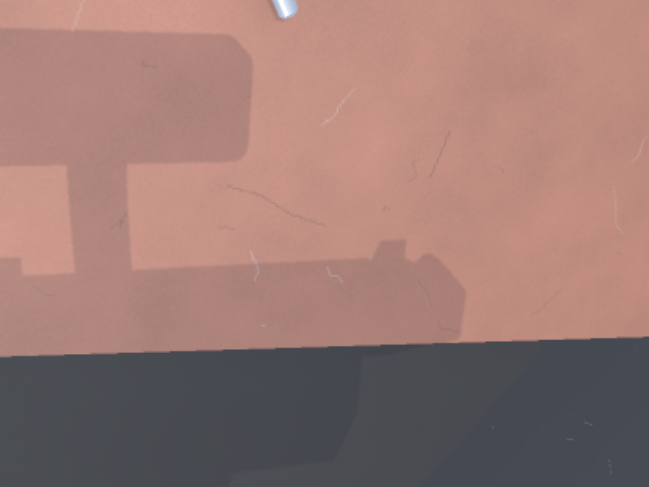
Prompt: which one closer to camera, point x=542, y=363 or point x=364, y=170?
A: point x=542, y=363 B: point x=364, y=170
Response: B: point x=364, y=170

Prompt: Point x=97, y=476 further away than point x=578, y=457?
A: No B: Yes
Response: A: No

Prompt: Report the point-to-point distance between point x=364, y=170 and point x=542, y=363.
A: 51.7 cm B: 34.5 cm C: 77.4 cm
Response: A: 51.7 cm

